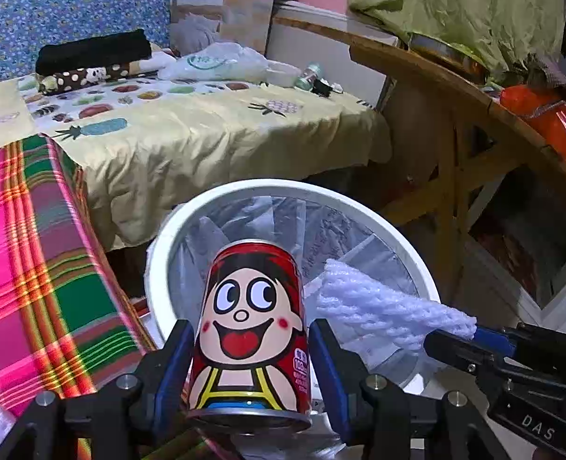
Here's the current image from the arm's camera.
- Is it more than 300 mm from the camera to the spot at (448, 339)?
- No
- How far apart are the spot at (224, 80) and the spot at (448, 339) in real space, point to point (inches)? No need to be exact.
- Straight line: 40 in.
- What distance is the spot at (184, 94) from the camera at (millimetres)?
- Its depth is about 724 mm.
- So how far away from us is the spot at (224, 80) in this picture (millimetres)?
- About 907 mm from the camera.
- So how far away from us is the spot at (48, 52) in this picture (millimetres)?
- Looks like 603 mm.
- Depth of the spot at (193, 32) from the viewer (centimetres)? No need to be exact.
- The depth is 99 cm.
